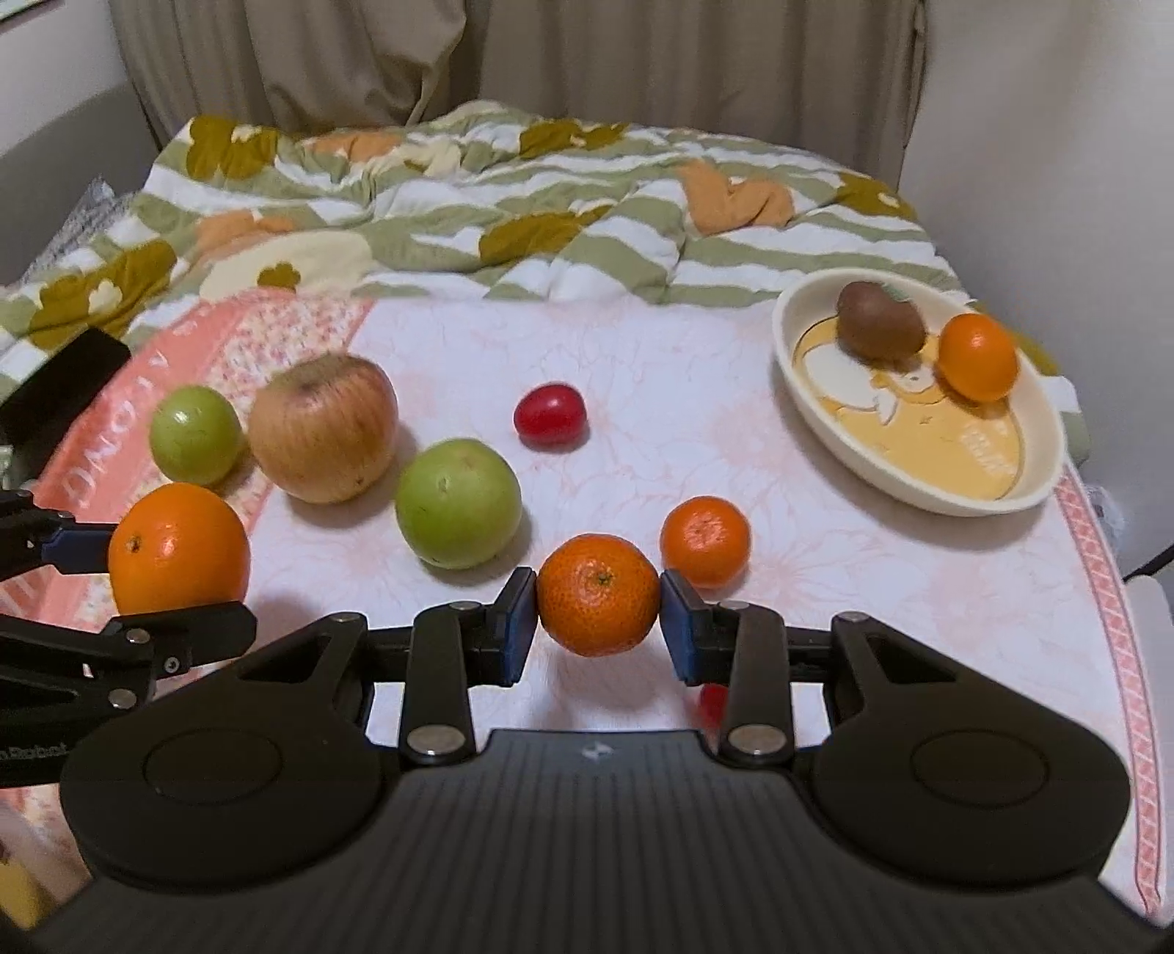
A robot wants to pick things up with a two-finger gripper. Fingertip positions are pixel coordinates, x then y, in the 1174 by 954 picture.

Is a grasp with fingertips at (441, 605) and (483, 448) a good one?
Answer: Yes

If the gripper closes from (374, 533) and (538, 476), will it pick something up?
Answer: Yes

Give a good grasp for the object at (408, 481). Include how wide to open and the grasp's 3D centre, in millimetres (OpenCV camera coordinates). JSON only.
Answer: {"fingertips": [[382, 546], [543, 494]], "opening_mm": 73, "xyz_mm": [-55, 29, 225]}

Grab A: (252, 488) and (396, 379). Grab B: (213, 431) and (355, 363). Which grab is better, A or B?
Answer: A

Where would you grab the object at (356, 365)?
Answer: [[248, 475], [404, 391]]

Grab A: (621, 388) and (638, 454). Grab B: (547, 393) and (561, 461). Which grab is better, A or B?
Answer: B

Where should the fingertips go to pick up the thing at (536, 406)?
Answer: [[507, 412], [599, 435]]

